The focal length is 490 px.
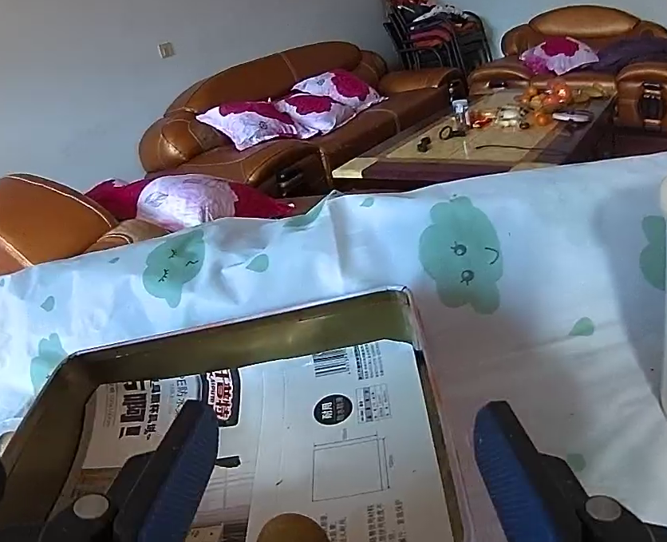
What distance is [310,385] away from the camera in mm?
248

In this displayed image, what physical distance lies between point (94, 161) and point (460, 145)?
1.898 metres

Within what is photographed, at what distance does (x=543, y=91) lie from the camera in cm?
186.6

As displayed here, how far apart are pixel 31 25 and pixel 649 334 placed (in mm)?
2779

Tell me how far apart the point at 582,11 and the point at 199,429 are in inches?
158.51

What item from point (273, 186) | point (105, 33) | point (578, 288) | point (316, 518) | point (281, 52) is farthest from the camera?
point (281, 52)

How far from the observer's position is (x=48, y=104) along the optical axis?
6.966ft

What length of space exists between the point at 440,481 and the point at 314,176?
218.3cm

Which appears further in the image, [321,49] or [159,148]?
[321,49]

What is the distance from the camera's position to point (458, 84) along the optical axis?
336.0 centimetres

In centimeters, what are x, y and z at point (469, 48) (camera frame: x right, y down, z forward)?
(111.3, -184.4, 364.6)

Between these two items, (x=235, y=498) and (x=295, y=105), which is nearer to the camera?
(x=235, y=498)

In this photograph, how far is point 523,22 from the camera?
3559mm

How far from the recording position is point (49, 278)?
0.332 m

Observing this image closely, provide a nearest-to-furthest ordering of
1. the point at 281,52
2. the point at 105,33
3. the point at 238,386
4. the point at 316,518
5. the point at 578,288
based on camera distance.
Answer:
the point at 316,518 < the point at 578,288 < the point at 238,386 < the point at 105,33 < the point at 281,52

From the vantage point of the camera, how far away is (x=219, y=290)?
281 mm

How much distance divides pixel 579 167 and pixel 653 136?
300.8cm

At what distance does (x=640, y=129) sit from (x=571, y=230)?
304.3 centimetres

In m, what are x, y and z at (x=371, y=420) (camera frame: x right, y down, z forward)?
(0.017, 0.069, 0.220)

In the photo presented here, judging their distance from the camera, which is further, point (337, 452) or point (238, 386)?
point (238, 386)

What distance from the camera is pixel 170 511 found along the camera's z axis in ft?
0.265

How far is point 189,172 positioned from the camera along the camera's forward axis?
87.84 inches

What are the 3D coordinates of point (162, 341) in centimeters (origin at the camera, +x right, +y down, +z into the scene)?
(-9.1, 3.7, 24.8)
